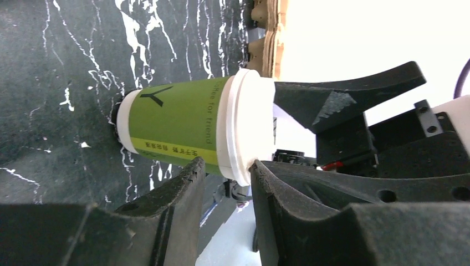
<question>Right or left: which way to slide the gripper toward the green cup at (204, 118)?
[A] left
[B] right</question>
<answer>[A]</answer>
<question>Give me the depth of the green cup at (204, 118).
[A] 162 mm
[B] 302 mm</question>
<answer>[A]</answer>
